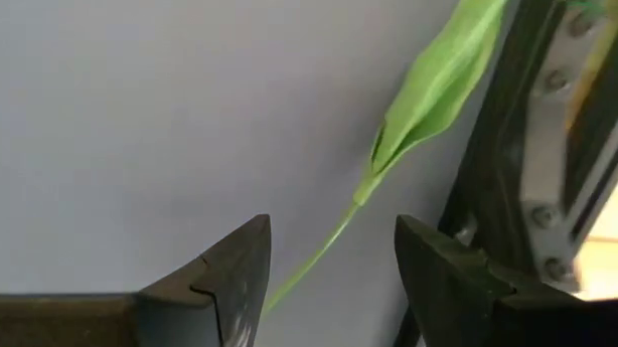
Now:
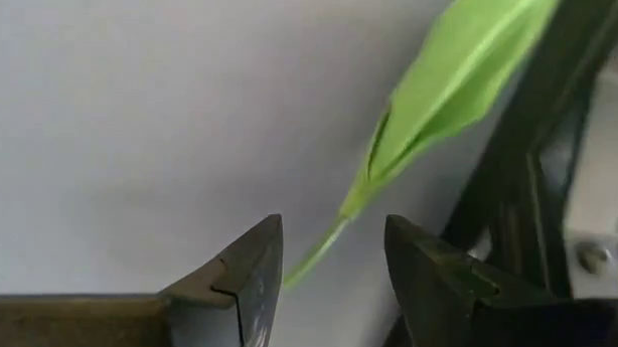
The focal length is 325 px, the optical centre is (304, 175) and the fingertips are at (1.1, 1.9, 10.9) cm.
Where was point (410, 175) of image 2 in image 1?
[408, 180]
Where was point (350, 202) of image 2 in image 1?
[359, 190]
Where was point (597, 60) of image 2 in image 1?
[528, 83]
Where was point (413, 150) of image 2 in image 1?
[403, 150]
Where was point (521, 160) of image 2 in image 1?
[489, 160]
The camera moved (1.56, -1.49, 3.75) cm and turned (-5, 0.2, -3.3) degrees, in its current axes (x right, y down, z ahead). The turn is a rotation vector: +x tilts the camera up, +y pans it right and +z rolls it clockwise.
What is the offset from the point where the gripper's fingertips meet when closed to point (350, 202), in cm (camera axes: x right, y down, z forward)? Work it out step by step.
Same point in image 1: (359, 190)
Lens distortion: small
Corrected for the turn = (359, 190) rotated by (5, -0.2, 3.3) degrees = (358, 165)
Shift in y = 165 − 202 = -37 px
Pixels from centre = 165 − 175 = -10 px
Depth = (focal length × move down − pixels from centre × move ahead) ÷ shift = (325 × (-1.49) − (-10) × 3.75) ÷ (-37) = (-484.25 − (-37.5)) ÷ (-37) = -446.75 ÷ (-37) = 12.1 cm
Right of the camera = (x − centre x) × depth ÷ focal length = (350 − 304) × 12.1 ÷ 325 = 1.7 cm
Down from the camera = (y − centre y) × depth ÷ focal length = (202 − 175) × 12.1 ÷ 325 = 1.0 cm
Offset = (right, down, depth) − fingertips = (1.7, 1.0, 12.1) − (1.1, 1.9, 10.9) = (0.6, -0.9, 1.2) cm
Between the fingers? maybe
